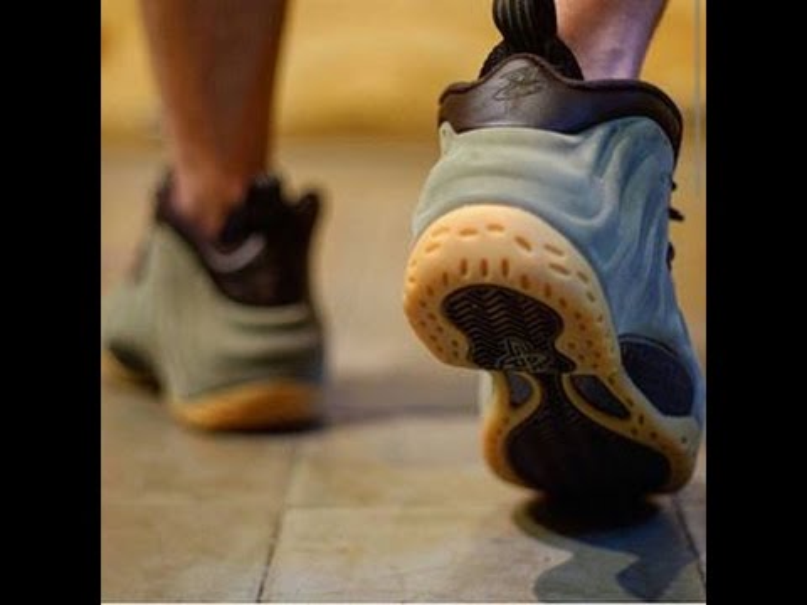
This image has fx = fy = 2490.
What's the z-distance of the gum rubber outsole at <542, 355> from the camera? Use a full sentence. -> Seen from the camera, the gum rubber outsole at <542, 355> lies at a depth of 4.3 ft.
